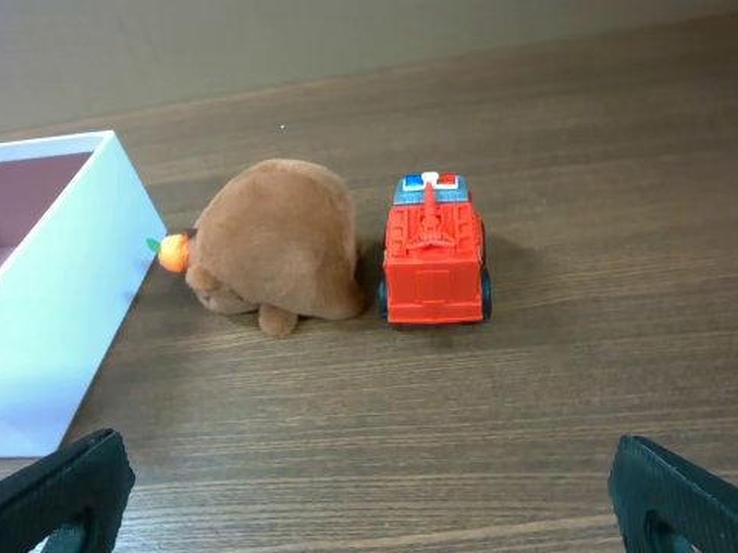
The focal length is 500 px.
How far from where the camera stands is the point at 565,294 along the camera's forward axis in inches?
11.95

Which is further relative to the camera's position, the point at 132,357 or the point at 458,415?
the point at 132,357

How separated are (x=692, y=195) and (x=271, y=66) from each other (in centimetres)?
44.8

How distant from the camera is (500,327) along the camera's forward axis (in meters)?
0.292

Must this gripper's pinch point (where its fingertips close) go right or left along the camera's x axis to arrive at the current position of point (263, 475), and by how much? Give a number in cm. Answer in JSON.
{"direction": "left", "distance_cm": 5.2}

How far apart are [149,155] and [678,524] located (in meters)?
0.525

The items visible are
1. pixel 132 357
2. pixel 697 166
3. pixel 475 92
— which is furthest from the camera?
pixel 475 92

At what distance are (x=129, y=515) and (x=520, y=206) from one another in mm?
310

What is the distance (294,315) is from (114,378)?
115 millimetres

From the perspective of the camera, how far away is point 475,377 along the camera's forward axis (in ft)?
0.886

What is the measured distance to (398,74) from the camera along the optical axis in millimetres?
560

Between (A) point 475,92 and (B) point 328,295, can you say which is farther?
(A) point 475,92

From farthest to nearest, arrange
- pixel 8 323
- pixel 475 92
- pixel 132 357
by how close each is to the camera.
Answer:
pixel 475 92 > pixel 132 357 > pixel 8 323

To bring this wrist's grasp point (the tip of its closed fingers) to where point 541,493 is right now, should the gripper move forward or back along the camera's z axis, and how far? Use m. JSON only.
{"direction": "forward", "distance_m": 0.128}

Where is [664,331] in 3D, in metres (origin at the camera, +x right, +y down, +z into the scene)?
(0.164, 0.030, 0.275)

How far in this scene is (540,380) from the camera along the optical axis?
10.37 inches

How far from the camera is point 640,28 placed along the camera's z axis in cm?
56.5

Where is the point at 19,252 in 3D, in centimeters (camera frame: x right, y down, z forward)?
(-17.6, -1.2, 24.9)

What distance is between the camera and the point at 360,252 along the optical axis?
0.354 metres

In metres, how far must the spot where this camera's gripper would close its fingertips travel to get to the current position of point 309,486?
0.162

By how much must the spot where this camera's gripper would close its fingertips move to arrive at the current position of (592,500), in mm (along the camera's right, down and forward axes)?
(99, 64, 123)

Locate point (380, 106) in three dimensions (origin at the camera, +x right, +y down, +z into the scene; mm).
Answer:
(12, -174, 510)

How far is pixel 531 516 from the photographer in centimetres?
21.7

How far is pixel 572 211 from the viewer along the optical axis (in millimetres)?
356

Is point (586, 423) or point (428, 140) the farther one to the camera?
point (428, 140)

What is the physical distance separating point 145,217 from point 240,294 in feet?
0.435

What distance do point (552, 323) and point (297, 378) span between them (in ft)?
0.493
